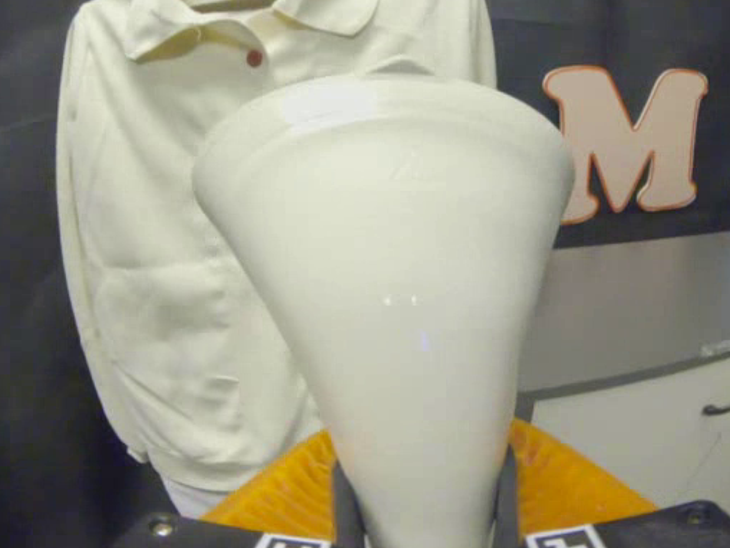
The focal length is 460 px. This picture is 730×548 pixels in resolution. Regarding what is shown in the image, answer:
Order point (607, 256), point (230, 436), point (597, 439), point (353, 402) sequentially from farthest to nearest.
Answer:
point (607, 256), point (230, 436), point (597, 439), point (353, 402)

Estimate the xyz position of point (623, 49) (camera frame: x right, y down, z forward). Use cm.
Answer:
(40.9, -40.9, 57.4)

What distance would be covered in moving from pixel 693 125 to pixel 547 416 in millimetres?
662

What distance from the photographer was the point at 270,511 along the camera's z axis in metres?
0.09

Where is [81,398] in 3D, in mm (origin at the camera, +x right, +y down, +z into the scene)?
(-418, 219, 554)

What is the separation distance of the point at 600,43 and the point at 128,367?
816 mm

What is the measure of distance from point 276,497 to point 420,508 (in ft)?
0.11

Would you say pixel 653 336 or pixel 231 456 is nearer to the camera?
pixel 653 336

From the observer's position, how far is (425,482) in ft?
0.32

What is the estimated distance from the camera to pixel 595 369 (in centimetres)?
33.5

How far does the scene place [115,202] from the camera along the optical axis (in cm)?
35.9

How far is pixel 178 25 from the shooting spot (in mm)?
290

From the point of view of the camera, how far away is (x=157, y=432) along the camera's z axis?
439 millimetres

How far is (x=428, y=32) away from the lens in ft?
1.01

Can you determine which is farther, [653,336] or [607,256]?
[607,256]

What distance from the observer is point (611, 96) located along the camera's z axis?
2.005ft

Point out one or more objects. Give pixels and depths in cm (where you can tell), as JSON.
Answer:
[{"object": "cream cone-shaped garment steamer", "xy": [395, 287]}, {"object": "cream collared shirt", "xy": [165, 188], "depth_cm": 35.5}]
